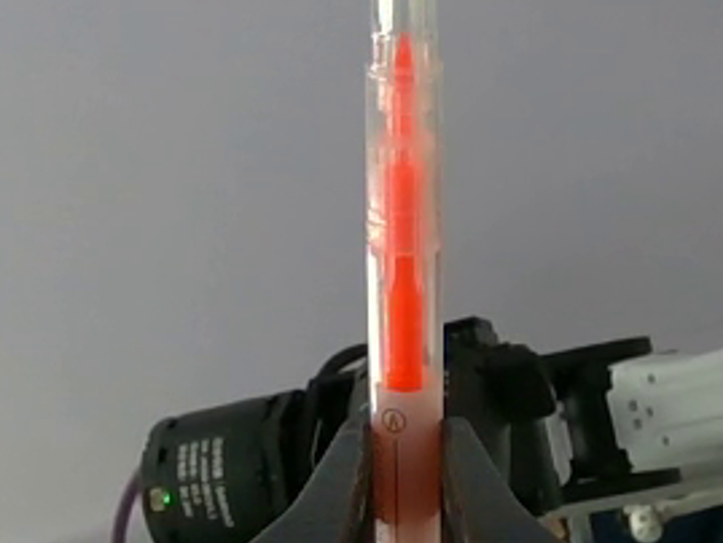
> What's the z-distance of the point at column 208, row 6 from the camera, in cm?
~69.9 cm.
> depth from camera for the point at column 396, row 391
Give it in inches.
~5.0 in.
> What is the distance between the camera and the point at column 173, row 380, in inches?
~33.0 in.
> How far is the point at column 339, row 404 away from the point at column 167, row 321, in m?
~0.472 m.
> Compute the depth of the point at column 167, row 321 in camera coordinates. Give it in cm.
~81.5 cm.
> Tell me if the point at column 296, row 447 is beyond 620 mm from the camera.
No.
